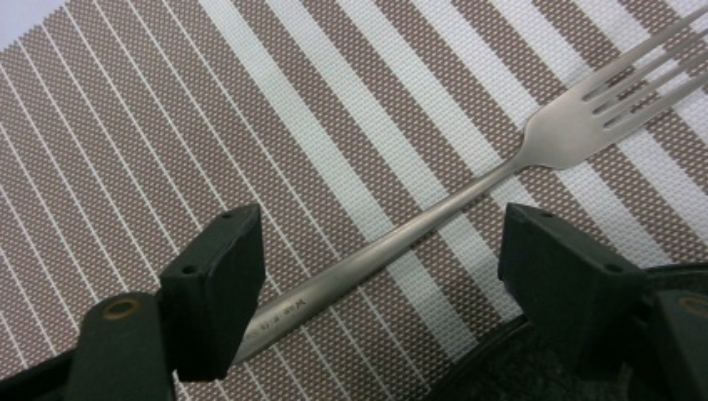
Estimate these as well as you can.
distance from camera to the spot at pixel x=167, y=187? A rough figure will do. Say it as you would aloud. fourteen centimetres
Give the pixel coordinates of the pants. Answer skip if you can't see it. skip
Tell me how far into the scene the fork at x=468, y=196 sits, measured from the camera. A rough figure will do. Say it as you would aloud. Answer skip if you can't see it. thirteen centimetres
